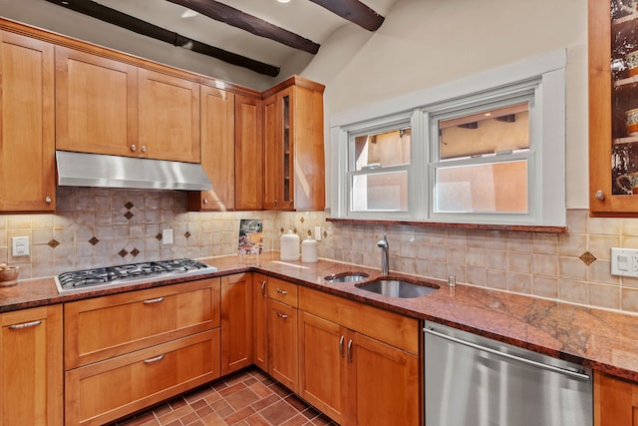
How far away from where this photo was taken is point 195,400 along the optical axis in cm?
225

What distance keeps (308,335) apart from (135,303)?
3.68 ft

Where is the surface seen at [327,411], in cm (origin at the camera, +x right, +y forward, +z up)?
(5, 196, -121)

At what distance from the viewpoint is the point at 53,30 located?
7.38 feet

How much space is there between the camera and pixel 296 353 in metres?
2.18

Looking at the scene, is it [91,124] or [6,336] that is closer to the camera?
[6,336]

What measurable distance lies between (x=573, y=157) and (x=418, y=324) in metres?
1.10

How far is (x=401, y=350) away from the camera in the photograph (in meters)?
1.56

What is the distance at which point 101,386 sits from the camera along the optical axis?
1.92m

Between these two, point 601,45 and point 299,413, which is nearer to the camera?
point 601,45

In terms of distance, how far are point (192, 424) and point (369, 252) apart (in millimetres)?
1632

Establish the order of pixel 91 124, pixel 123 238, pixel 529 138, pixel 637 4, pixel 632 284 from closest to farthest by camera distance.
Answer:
pixel 637 4, pixel 632 284, pixel 529 138, pixel 91 124, pixel 123 238

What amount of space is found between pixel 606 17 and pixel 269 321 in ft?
8.10

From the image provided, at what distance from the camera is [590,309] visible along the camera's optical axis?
4.94 ft

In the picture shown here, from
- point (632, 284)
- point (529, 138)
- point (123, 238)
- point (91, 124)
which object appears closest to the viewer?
point (632, 284)

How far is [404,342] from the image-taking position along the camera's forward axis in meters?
1.55

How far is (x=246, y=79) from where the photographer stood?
3258 millimetres

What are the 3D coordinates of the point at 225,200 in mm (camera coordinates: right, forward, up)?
(-796, 2736, 111)

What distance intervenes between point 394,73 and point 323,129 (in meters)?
0.78

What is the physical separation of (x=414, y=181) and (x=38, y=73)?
2423mm

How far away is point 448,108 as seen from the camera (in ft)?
6.63

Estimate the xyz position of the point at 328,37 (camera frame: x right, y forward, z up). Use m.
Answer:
(0.08, 2.80, 1.53)
